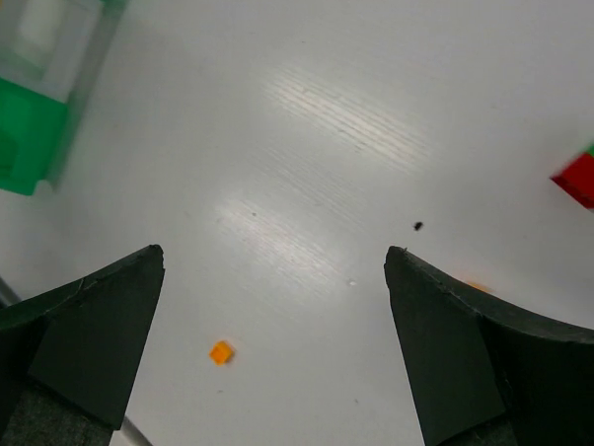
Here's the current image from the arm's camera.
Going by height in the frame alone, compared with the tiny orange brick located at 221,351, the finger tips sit higher.
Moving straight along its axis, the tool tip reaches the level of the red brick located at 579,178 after 8.5 centimetres.
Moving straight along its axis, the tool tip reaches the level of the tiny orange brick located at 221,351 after 4.9 centimetres.
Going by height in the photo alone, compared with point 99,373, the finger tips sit higher.
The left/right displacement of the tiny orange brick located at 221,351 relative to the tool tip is 5.7 centimetres to the left.
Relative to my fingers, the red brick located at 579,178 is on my right.
